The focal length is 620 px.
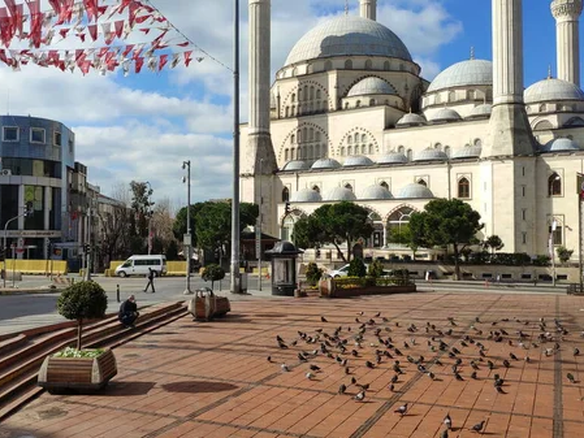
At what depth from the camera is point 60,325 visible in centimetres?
1283

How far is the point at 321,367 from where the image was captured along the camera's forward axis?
1055 cm

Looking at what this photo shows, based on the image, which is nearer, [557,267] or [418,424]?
[418,424]

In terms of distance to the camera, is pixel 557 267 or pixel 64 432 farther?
pixel 557 267

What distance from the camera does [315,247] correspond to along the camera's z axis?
57.5 m

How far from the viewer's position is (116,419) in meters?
7.41

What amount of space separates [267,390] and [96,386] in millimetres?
2385

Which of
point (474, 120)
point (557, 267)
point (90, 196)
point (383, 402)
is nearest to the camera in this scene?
point (383, 402)

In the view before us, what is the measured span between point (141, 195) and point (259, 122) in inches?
590

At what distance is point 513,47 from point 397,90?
2178 centimetres

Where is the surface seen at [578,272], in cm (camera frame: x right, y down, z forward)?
(2021, 377, 4459)

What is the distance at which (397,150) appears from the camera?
64882mm

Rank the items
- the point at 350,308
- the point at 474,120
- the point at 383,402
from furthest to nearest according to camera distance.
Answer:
1. the point at 474,120
2. the point at 350,308
3. the point at 383,402

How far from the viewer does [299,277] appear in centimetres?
4131

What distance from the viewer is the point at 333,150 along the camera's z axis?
69.4 m

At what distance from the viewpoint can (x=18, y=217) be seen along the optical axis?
166 feet

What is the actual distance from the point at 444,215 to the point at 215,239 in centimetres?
2047

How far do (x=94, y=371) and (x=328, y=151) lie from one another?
2465 inches

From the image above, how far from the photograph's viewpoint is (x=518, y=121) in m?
52.1

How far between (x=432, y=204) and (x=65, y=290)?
40090 mm

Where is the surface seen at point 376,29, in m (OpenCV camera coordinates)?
(10.06, -22.65, 74.23)

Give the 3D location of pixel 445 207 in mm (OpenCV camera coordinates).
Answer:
(11215, -855, 45751)

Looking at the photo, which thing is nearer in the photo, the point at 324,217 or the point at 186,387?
the point at 186,387
